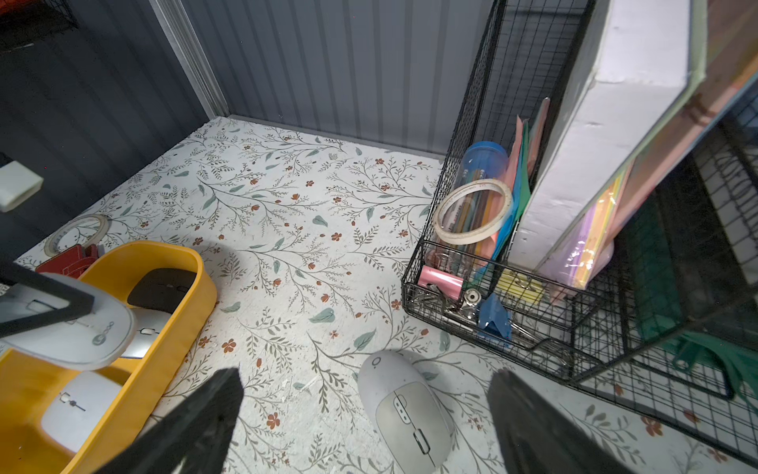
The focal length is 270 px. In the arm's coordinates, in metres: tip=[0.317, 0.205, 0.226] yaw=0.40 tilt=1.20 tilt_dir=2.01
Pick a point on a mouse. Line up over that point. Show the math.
Mouse: pixel (406, 413)
Where the gripper would land: (386, 447)
Gap right in the image ~ 0.020 m
Gap up in the image ~ 0.023 m
Image right, in the arm's axes = (cos(yaw), sin(yaw)) = (cos(0.40), sin(0.40)) = (0.921, 0.389)
Image up, in the arm's axes = (-sin(yaw), cos(yaw)) = (-0.389, 0.921)
Move = gap right * image right + gap up * image up = 0.020 * (0.921, 0.389) + 0.023 * (-0.389, 0.921) = (0.009, 0.029) m
Goal = tip + move = (0.317, 0.205) + (0.009, 0.029) = (0.326, 0.234) m
Length of the move = sqrt(0.009**2 + 0.029**2) = 0.030 m
Already lined up (within 0.02 m)? 0.030 >= 0.02, so no
